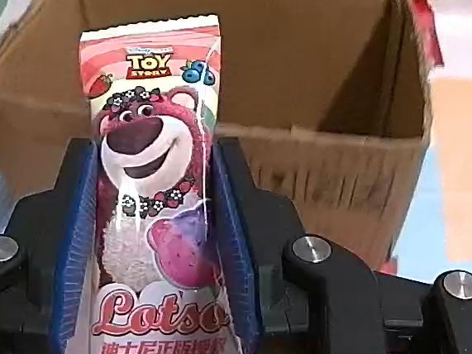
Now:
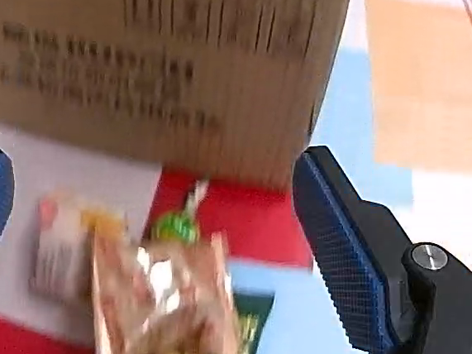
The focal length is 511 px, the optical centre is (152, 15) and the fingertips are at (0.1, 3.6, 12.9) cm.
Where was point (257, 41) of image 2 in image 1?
[340, 200]
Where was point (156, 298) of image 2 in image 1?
out of view
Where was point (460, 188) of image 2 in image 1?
out of view
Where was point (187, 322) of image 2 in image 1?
out of view
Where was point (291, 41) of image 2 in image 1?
[371, 198]
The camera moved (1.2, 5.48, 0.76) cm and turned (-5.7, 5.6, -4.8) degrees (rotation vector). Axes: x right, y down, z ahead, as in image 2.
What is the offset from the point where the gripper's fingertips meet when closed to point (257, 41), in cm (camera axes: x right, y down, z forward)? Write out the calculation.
Match in image 1: (340, 200)
Lens distortion: too large to triangulate
Estimated depth ≈ 21.1 cm
Right of the camera = (x - centre x) · depth / focal length = (257 - 152) · 21.1 / 511 = 4.3 cm
Down from the camera = (y - centre y) · depth / focal length = (41 - 15) · 21.1 / 511 = 1.1 cm
Offset = (right, down, depth) - fingertips = (4.3, 1.1, 21.1) - (0.1, 3.6, 12.9) = (4.2, -2.5, 8.2) cm
Between the fingers? no
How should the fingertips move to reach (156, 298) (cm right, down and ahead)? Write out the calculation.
Match in image 1: out of view, so can't triangulate
Estimated depth ≈ 18.6 cm
Right of the camera ≈ 0.2 cm
Down from the camera ≈ 11.6 cm
Offset = (right, down, depth) - fingertips = (0.2, 11.6, 18.6) - (0.1, 3.6, 12.9) = (0.1, 8.0, 5.7) cm
Between the fingers? no
